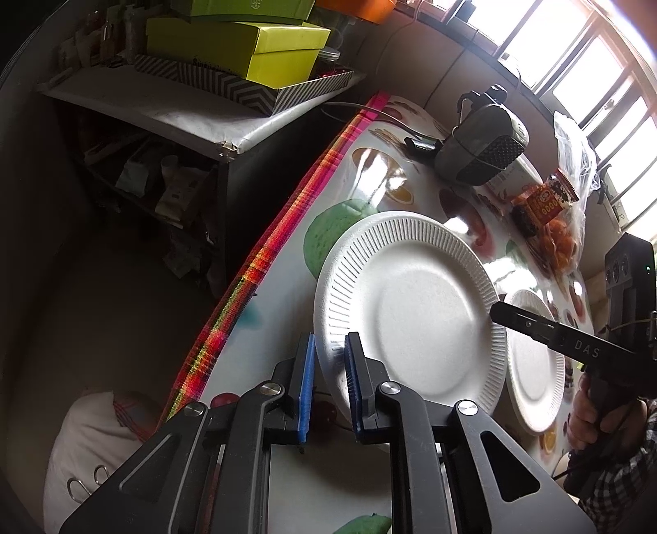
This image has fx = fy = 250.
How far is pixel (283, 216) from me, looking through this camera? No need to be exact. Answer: roughly 18 centimeters
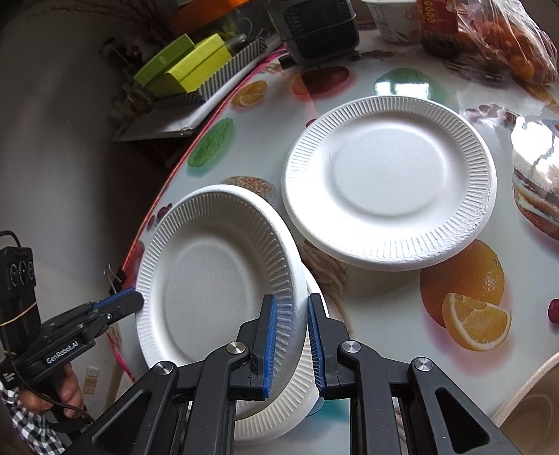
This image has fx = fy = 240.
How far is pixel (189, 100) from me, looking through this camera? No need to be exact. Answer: roughly 45 centimeters
